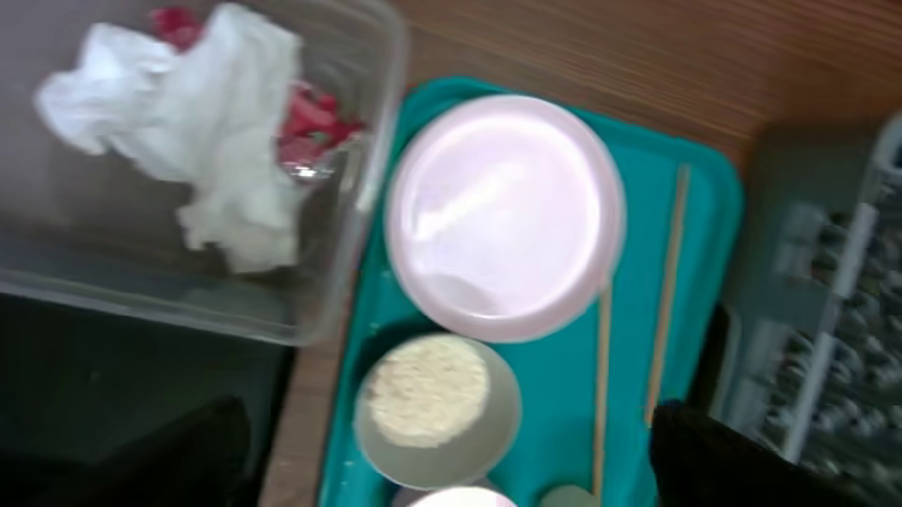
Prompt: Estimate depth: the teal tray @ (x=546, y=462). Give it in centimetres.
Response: 40.8 centimetres

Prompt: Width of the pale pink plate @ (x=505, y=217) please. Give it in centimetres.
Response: 18.9 centimetres

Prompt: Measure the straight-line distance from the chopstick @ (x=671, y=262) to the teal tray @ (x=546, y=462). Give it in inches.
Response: 8.3 inches

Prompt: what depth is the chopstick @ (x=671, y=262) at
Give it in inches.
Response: 15.8 inches

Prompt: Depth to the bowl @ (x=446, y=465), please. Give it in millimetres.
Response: 361 millimetres

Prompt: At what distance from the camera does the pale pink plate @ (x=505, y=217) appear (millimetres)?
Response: 361 millimetres

